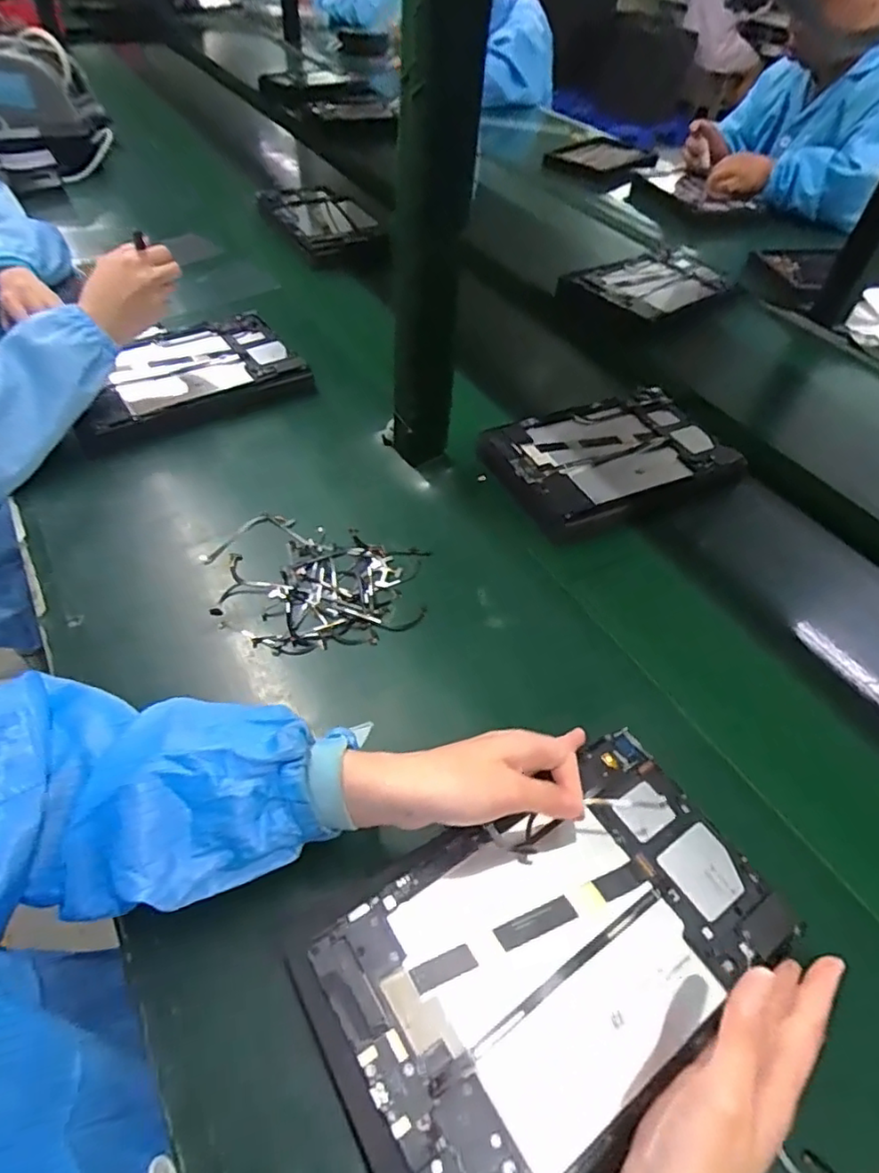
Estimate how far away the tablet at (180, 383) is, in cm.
70.9
